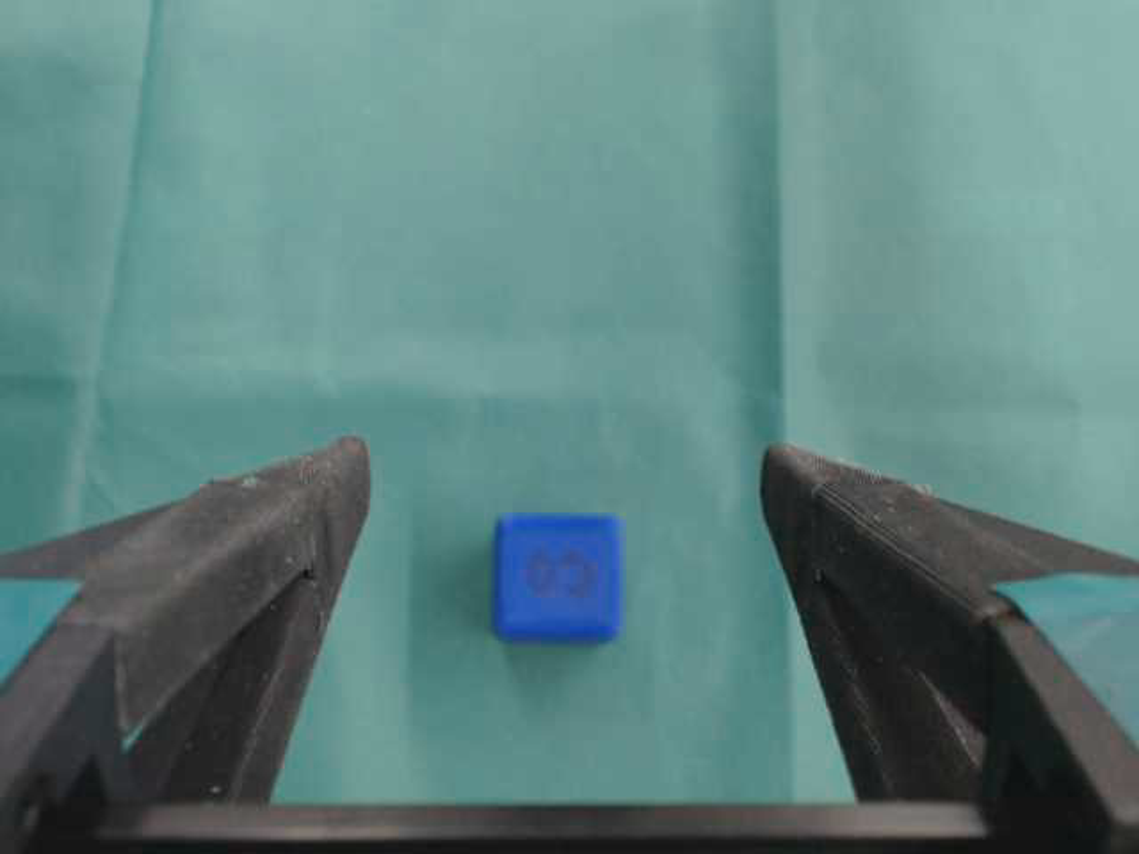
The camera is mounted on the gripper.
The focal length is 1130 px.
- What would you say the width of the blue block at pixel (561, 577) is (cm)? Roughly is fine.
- roughly 4 centimetres
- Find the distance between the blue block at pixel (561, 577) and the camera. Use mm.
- That's 348 millimetres.
